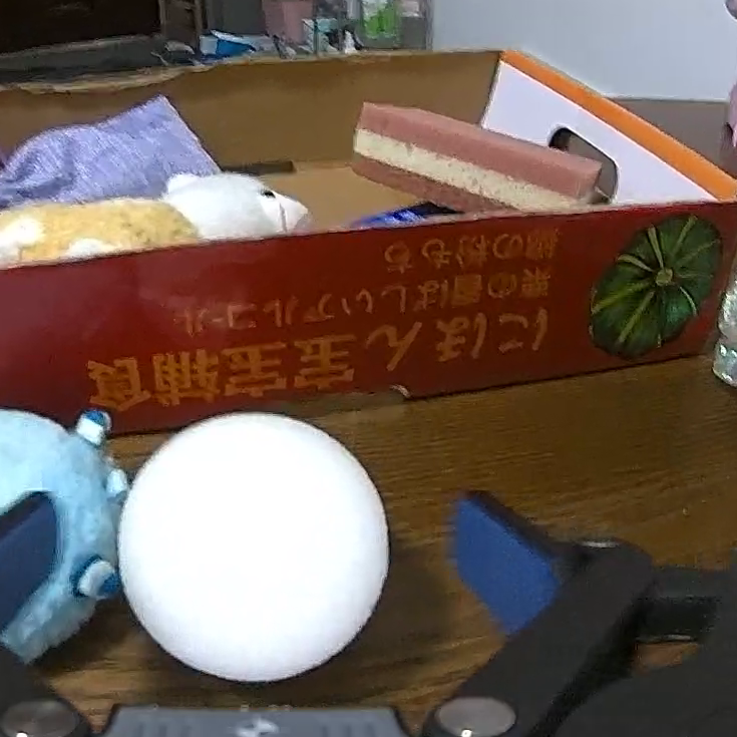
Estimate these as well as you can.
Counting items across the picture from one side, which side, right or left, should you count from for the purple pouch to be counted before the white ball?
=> Left
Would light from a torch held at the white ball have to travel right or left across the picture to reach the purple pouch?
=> Left
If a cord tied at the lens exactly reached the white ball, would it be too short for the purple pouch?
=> Yes
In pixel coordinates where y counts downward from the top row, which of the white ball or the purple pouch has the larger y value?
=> The white ball
